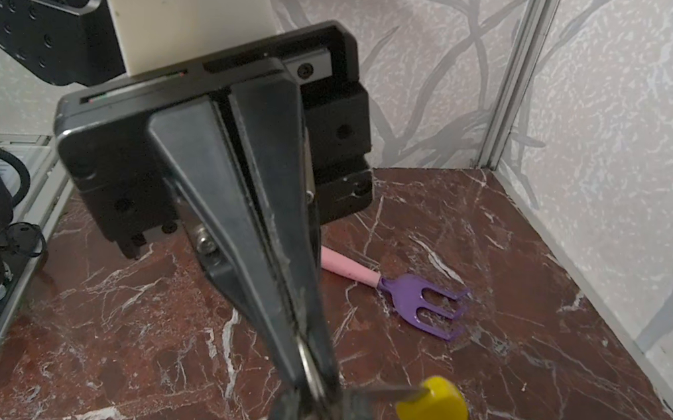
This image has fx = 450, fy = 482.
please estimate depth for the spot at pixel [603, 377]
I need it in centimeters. That's 54.9 cm.
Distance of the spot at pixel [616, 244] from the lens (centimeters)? The depth is 64.3 cm.
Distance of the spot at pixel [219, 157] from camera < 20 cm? yep
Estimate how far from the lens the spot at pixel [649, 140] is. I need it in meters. It's 0.582 m away.
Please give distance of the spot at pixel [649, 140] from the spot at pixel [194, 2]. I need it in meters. They're about 0.632 m apart.
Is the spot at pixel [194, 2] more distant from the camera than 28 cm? nope
